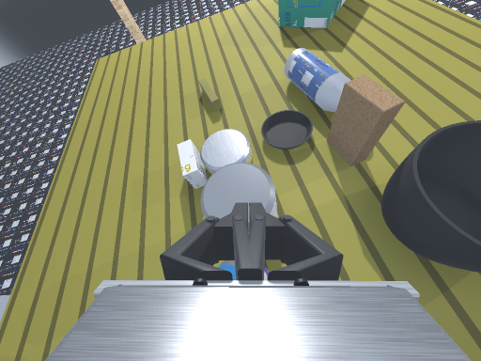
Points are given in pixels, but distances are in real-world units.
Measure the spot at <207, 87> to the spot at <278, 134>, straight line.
Around 0.203 m.
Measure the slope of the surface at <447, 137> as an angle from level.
Around 89 deg.
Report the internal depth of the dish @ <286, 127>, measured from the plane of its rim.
Around 0.012 m.
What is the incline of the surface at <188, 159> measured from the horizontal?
Around 0 deg.
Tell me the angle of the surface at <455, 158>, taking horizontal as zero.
Around 83 deg.
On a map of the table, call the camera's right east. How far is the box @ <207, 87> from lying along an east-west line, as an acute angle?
Around 65 deg.
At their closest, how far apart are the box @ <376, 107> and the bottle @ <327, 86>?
Around 0.013 m.
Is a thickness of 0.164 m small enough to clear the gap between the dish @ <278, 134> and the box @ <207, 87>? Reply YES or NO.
NO.
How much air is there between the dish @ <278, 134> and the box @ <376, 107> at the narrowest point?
Around 0.025 m.
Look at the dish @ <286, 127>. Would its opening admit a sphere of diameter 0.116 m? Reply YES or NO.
NO.
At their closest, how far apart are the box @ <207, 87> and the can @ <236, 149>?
Around 0.093 m.
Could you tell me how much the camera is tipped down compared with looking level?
Around 59 deg.
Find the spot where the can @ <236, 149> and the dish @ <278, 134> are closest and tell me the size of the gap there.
Around 0.026 m.
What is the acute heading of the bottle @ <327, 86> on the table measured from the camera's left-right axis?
Around 66 deg.
